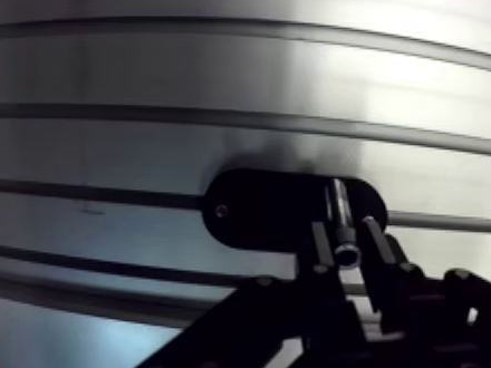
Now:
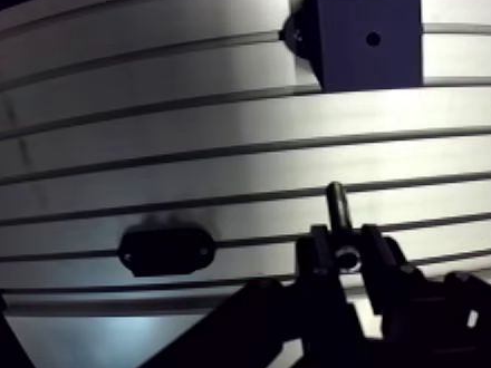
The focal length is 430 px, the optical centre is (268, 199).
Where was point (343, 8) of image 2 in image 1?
out of view
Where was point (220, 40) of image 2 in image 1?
out of view
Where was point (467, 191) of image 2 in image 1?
out of view
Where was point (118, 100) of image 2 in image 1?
out of view
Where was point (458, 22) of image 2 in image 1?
out of view
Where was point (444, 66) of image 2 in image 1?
out of view
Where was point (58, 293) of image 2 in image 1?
[53, 266]
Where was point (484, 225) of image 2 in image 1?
out of view
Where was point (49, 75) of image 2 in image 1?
out of view
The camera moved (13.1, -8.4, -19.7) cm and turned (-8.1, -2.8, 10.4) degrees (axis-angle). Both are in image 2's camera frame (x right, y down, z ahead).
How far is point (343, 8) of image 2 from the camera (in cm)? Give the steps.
In image 1: out of view, so can't triangulate
Estimated depth ≈ 26.7 cm
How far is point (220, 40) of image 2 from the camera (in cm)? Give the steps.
In image 1: out of view, so can't triangulate
Estimated depth ≈ 34.8 cm
